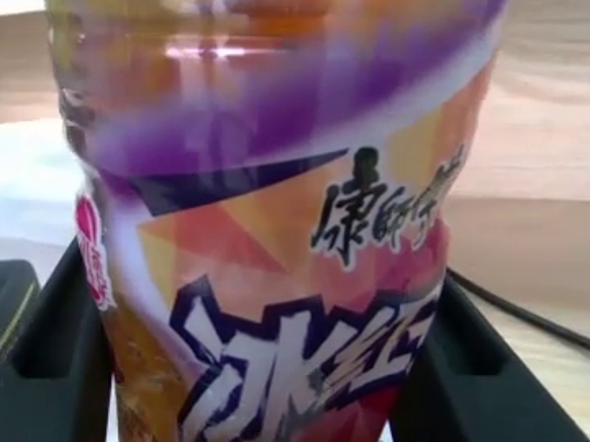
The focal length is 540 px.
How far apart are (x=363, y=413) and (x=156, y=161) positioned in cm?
5.2

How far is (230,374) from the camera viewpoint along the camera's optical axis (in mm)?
72

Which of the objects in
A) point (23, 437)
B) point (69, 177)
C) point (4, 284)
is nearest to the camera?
point (23, 437)

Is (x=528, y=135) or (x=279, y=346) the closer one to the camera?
(x=279, y=346)

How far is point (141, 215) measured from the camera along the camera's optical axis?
63 mm

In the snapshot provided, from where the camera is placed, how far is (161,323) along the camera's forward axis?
0.070 metres

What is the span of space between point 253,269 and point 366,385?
0.030m

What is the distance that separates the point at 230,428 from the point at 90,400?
0.072 ft

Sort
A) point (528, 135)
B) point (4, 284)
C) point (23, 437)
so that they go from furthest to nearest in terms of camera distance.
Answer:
point (528, 135) > point (4, 284) > point (23, 437)

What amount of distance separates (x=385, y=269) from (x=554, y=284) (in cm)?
27.7

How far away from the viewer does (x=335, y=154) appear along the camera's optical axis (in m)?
0.060

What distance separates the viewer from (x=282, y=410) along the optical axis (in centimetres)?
7.7

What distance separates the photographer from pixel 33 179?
0.710 feet

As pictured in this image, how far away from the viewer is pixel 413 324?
81mm

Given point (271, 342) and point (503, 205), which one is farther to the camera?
point (503, 205)

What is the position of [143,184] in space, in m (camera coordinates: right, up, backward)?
(-0.018, 0.004, -0.061)

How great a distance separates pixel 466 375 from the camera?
8.4cm

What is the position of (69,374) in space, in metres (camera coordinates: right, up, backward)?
(-0.034, -0.023, -0.075)

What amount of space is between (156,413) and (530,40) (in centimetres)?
36.3

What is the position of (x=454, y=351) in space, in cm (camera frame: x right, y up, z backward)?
(2.5, -2.1, -9.2)

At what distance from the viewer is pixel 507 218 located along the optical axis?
1.261 ft

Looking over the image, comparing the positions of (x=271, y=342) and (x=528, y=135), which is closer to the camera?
(x=271, y=342)
